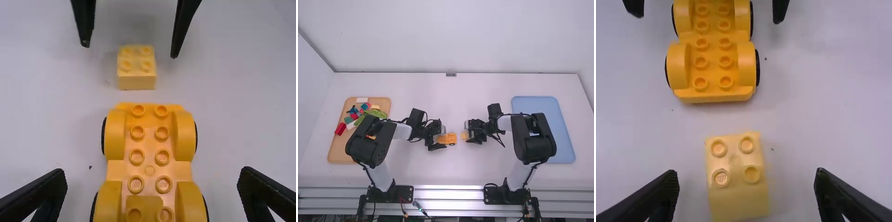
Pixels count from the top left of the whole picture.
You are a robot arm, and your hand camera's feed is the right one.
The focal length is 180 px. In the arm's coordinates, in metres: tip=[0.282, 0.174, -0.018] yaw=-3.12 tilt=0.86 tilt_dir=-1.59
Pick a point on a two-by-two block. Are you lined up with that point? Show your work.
Two-by-two block: pixel (737, 177)
Spot straight below the gripper: (745, 180)
Offset right in the picture ≈ -0.004 m
Offset up in the picture ≈ 0.001 m
Picture right, in the arm's axes = (cos(yaw), sin(yaw)) = (cos(-3.12), sin(-3.12)) = (-1.000, -0.022)
Picture up, in the arm's axes = (-sin(yaw), cos(yaw)) = (0.022, -1.000)
Move = offset right × picture right + offset up × picture up = -0.004 × (-1.000, -0.022) + 0.001 × (0.022, -1.000) = (0.004, -0.001) m
Target = tip + move = (0.282, 0.174) + (0.004, -0.001) = (0.286, 0.173) m
Length of the move = √(0.004² + (-0.001)²) = 0.004 m
Lined up (within 0.02 m)? 0.004 < 0.02, so yes
